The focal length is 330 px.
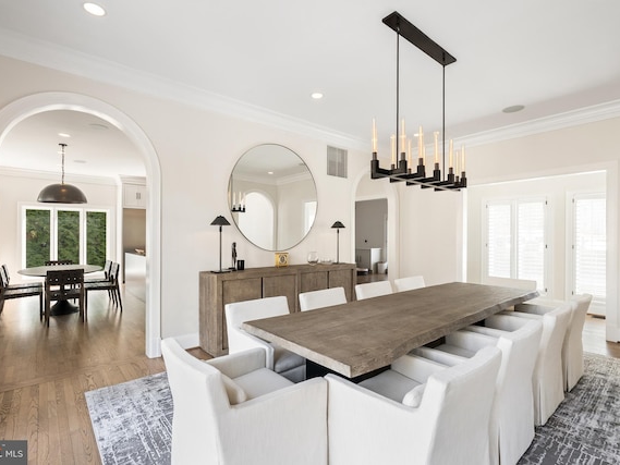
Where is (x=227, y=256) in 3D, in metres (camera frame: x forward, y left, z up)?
(3.97, 1.01, -0.29)

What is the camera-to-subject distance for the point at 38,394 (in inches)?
101

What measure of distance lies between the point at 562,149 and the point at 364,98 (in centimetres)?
284

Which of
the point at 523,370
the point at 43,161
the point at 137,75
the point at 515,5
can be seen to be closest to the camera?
the point at 523,370

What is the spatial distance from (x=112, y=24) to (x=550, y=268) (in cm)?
723

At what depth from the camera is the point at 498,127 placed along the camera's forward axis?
16.1ft

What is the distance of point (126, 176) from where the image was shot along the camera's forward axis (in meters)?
8.33

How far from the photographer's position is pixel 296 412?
1.41 m

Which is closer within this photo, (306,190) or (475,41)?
(475,41)

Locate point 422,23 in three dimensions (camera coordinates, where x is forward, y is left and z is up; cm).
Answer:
(247, -83, 155)

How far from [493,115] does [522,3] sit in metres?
2.34

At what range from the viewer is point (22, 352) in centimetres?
349

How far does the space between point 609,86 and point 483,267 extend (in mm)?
3976

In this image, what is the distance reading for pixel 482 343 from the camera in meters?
2.26

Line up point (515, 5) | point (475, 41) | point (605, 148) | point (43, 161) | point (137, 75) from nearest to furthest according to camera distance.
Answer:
point (515, 5) < point (475, 41) < point (137, 75) < point (605, 148) < point (43, 161)

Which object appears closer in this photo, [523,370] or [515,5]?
[523,370]

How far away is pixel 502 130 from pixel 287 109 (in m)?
3.21

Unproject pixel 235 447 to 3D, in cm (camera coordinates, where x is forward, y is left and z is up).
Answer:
(127, 29, -83)

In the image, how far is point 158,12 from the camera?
232 centimetres

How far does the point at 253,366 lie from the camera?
1.95m

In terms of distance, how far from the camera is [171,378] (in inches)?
58.8

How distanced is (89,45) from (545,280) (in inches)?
293
